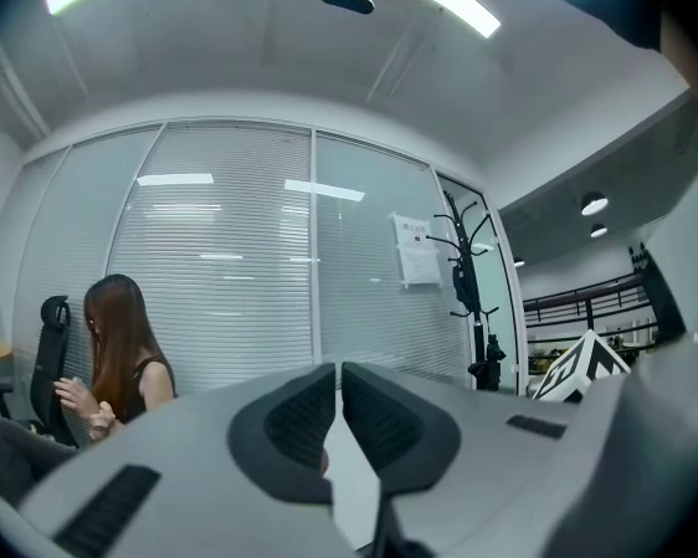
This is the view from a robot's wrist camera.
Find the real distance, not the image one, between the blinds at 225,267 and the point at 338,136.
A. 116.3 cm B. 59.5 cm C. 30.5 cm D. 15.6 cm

A

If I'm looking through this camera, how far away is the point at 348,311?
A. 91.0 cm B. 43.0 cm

A

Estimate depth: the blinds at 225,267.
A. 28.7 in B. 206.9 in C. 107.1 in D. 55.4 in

A

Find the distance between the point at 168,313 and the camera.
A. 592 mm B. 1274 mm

A

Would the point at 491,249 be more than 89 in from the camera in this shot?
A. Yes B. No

B

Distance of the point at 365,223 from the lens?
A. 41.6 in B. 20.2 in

A

